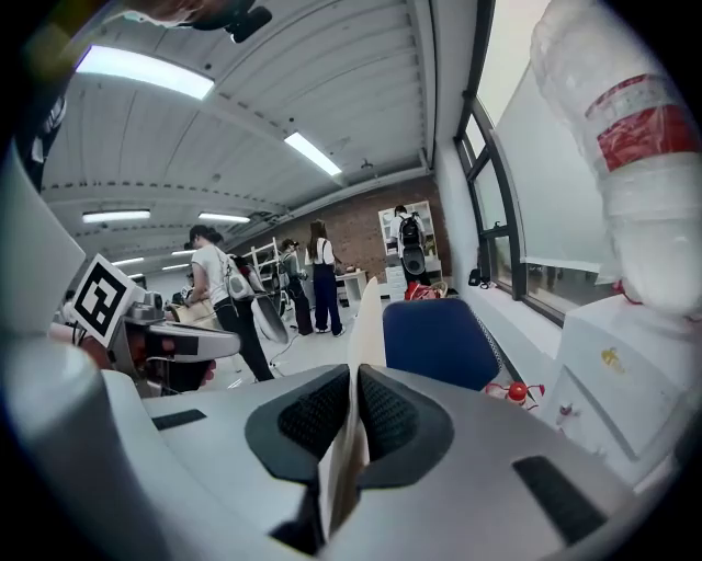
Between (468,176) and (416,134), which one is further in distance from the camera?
(416,134)

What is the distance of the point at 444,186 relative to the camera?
2.470 m

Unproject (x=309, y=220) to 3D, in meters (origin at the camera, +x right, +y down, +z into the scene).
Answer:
(-1.205, -1.746, 4.290)

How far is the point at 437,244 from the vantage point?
130.32 inches

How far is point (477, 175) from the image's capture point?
5.510ft

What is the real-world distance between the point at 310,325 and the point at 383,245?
7.778ft

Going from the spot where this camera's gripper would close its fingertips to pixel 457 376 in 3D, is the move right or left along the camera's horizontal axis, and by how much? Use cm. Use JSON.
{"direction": "right", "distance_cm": 34.2}

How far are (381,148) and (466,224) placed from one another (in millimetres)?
1992

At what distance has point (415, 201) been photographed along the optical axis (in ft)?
10.799

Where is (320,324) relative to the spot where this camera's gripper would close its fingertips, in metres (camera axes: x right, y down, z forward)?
(-0.522, 0.587, 2.475)

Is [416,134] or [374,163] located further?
[374,163]

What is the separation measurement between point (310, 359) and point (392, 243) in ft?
8.947

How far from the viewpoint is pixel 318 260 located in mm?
2252

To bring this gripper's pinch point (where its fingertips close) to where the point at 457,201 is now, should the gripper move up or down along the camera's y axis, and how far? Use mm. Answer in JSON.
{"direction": "up", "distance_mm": 1304}

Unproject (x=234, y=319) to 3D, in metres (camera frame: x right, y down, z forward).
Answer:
(-0.941, 0.272, 1.130)

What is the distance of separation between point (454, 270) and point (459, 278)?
14.03 inches

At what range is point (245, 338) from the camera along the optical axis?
117.4cm

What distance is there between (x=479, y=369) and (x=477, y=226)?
2.421 m

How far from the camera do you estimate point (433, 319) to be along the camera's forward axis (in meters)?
0.514

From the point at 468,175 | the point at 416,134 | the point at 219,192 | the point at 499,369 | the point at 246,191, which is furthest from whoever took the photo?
the point at 246,191

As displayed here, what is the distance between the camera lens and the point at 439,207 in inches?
123.55

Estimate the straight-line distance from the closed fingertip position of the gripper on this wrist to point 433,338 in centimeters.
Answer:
48.6

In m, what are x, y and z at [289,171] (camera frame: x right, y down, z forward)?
(-1.244, -2.172, 2.708)

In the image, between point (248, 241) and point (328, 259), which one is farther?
point (248, 241)

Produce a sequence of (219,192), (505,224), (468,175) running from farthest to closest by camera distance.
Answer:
(219,192), (468,175), (505,224)

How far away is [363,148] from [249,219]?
326.6 centimetres

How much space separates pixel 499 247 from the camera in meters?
1.754
